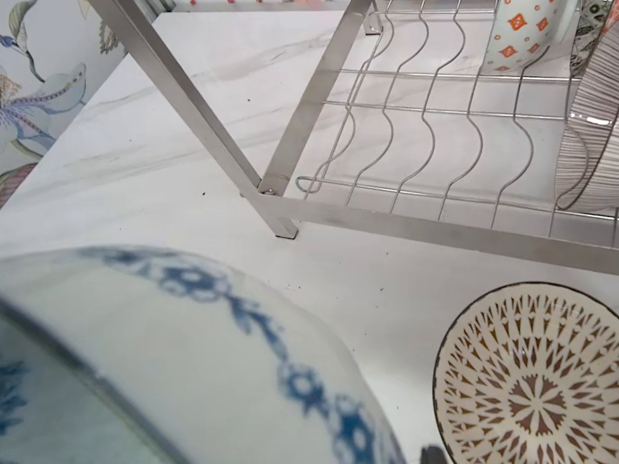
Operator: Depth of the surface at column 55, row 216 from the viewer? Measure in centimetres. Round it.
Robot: 55
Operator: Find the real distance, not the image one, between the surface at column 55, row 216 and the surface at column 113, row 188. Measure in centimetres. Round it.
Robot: 7
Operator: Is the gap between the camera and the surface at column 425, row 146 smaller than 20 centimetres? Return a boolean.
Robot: false
